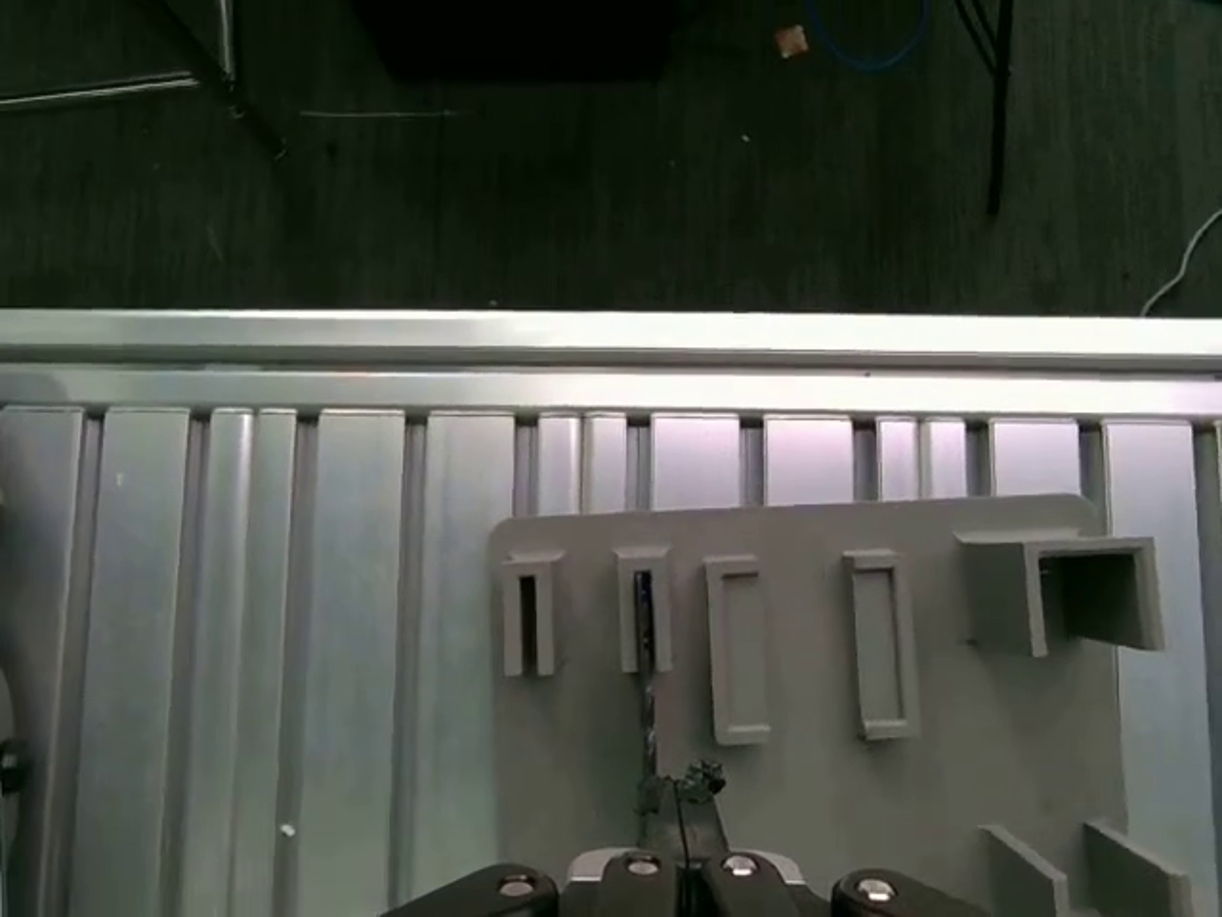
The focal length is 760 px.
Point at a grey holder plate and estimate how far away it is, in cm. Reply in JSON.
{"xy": [892, 669], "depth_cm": 24.3}
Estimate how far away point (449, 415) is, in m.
0.267
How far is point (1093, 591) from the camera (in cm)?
23.7
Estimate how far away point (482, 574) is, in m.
0.261
